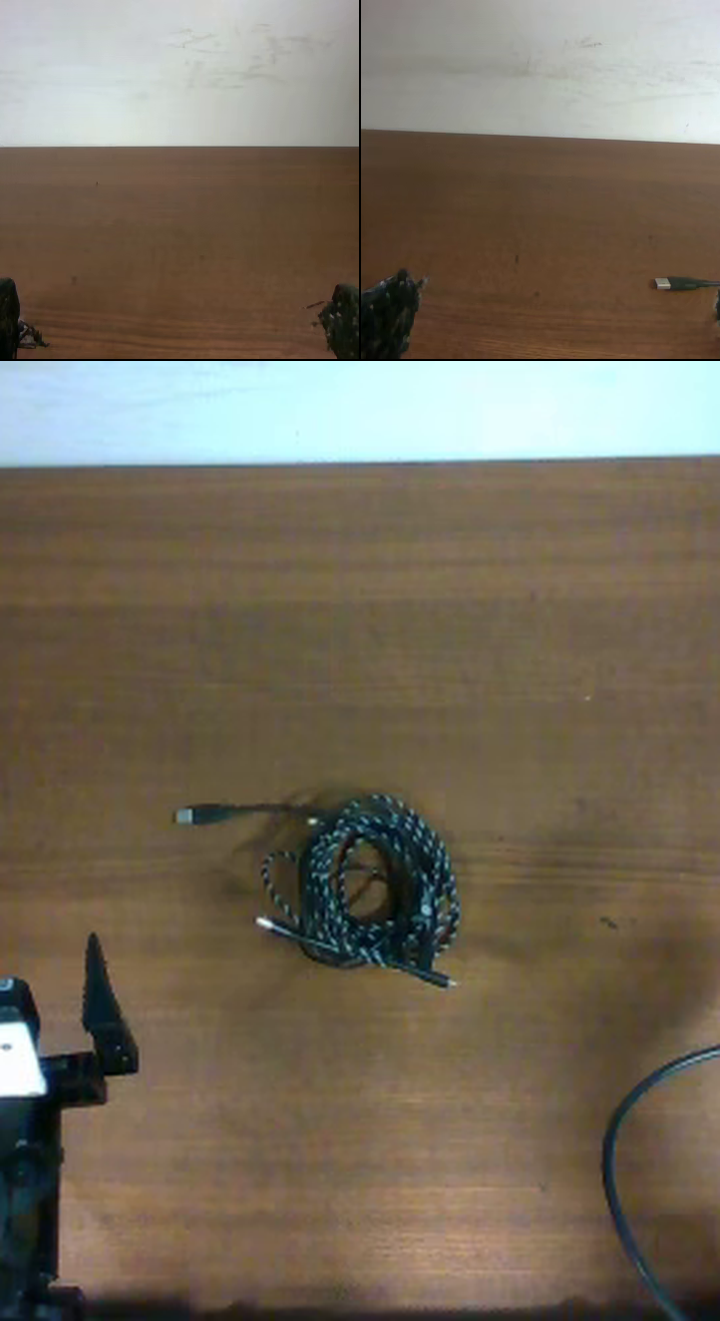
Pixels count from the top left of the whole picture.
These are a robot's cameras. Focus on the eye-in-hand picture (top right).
The plug at x=671, y=284, left of the hand or right of it?
right
Still short of the plug at x=671, y=284 after the jaws advance 10 cm straight ahead?
yep
